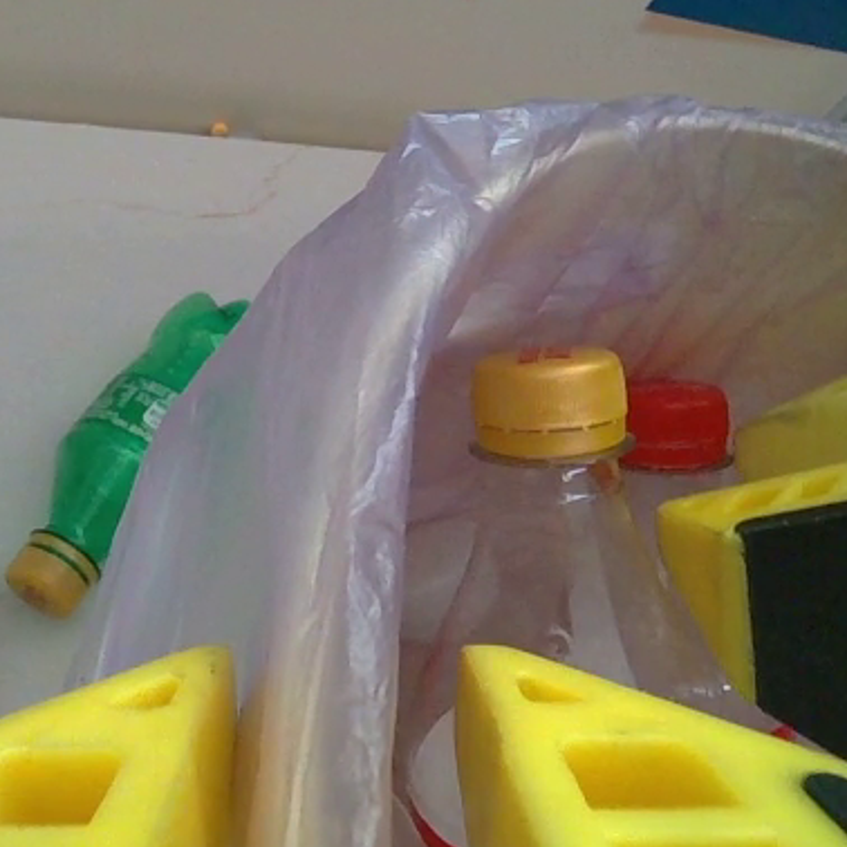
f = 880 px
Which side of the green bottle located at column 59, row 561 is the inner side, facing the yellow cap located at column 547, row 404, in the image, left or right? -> right
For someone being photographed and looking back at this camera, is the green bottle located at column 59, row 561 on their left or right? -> right
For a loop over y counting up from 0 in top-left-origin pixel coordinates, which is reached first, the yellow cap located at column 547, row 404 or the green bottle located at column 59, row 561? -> the yellow cap
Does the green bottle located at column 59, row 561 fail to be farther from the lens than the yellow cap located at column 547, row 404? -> no
